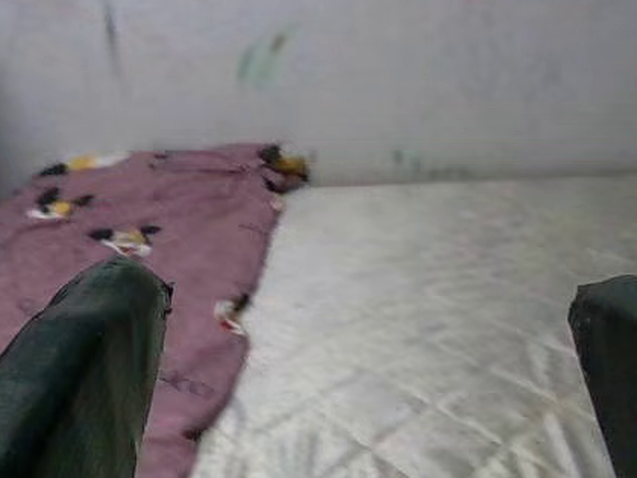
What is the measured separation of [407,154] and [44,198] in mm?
757

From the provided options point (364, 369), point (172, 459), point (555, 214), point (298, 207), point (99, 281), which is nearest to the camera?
point (99, 281)

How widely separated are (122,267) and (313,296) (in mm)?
827

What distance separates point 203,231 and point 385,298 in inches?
15.27

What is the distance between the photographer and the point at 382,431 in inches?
25.42

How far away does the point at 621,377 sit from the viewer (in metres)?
0.087

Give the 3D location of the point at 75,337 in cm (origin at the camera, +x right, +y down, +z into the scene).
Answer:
(-2.8, 1.1, 7.0)

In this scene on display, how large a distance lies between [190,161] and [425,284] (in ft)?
2.076

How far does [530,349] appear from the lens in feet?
2.463

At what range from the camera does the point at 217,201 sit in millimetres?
1209

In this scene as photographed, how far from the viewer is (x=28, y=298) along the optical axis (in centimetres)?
93.7

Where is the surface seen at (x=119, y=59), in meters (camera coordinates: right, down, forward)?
(-0.416, -0.374, 1.299)

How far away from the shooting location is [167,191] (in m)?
1.239

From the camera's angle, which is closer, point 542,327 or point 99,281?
point 99,281

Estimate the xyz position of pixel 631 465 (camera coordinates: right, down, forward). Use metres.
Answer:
(0.044, 0.032, 0.084)

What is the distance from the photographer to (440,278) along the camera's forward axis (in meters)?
0.932

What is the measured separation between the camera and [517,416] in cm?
64.8

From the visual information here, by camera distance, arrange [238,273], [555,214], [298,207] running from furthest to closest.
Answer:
[298,207] → [555,214] → [238,273]

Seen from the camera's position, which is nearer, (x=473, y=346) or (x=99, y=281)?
(x=99, y=281)

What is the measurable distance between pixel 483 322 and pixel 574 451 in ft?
0.794

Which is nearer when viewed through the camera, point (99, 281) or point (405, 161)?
point (99, 281)

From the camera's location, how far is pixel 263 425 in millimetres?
671

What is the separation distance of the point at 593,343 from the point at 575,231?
1.022 meters
